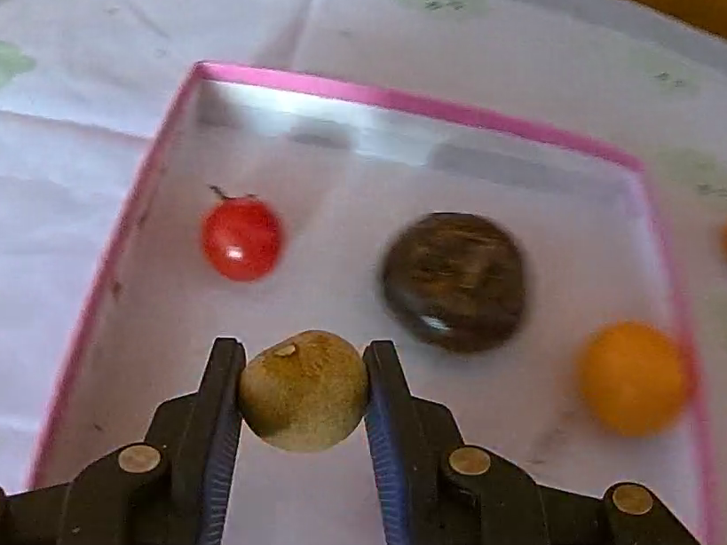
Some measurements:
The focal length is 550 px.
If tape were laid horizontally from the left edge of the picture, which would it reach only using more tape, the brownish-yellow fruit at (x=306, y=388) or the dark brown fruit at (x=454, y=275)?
the dark brown fruit
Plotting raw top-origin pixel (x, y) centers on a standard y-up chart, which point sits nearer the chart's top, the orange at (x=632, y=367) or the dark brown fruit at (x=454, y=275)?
the orange
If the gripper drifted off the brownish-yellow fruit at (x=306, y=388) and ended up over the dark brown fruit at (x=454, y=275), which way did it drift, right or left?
right
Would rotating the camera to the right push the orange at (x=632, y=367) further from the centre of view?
no
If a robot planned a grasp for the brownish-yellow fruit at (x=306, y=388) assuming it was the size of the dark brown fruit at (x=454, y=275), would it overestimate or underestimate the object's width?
overestimate
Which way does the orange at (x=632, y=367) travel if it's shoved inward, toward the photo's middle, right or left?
left
